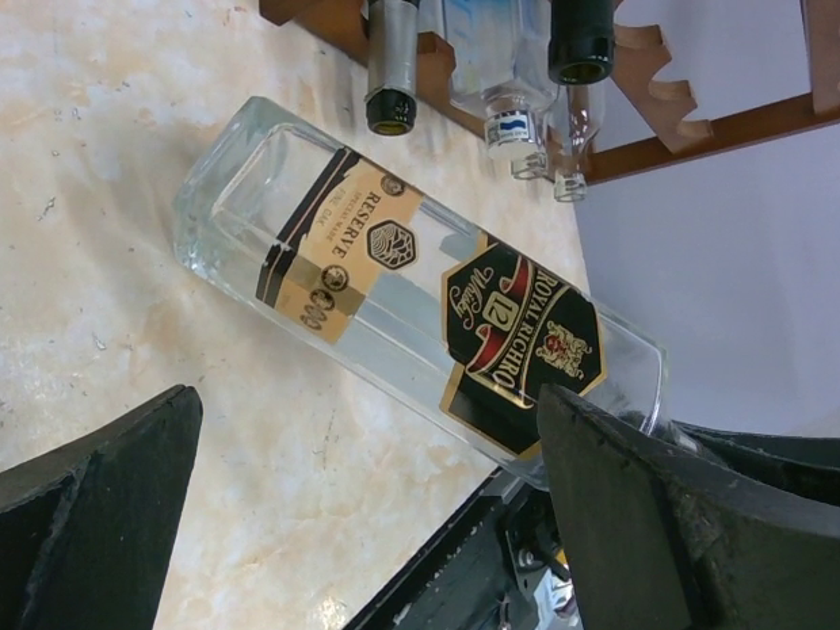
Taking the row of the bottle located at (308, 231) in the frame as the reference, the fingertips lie below it.
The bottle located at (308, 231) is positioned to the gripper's left.
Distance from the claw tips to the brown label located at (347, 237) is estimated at 8 centimetres.
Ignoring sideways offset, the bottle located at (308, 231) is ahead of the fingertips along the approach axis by 7 centimetres.
